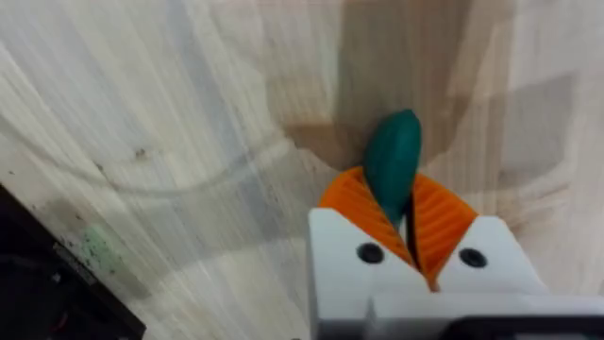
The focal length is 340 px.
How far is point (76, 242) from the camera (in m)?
0.23
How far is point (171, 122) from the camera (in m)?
0.18
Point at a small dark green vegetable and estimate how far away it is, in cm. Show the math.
Position in the image: (394, 162)
Edges: (363, 159), (416, 172)
Size in the image = √((416 - 363)² + (172 - 159)²) = 55 px
Real size ≈ 2.9 cm
Depth = focal length · real size / size in the image = 340 · 2.9 / 55 = 17.9 cm
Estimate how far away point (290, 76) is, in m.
0.17
